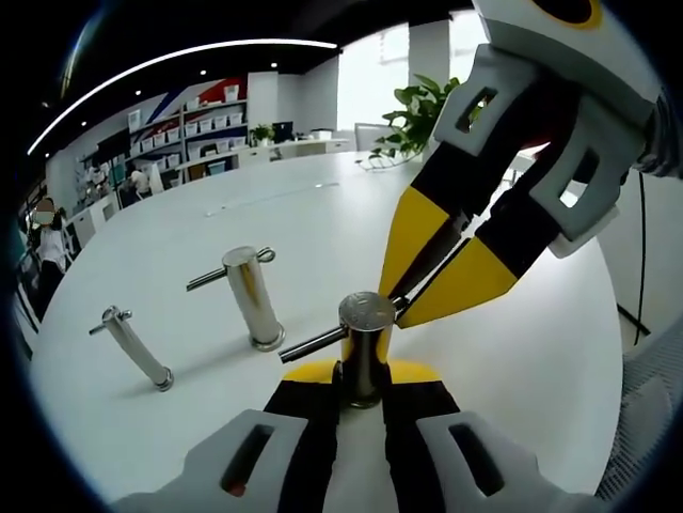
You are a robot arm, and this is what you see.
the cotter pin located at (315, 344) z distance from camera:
6.8 cm
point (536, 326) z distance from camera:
13.9 cm
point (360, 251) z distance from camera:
23.6 cm
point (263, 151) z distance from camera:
231.8 cm
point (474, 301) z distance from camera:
6.6 cm
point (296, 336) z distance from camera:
14.2 cm
